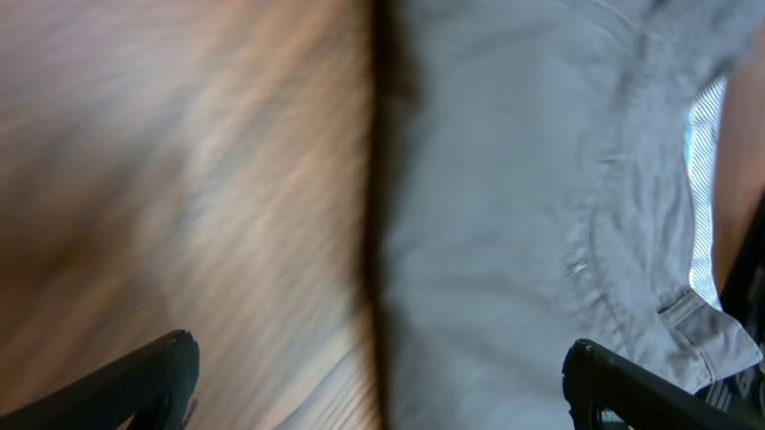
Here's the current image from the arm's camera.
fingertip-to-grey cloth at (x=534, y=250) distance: 15 cm
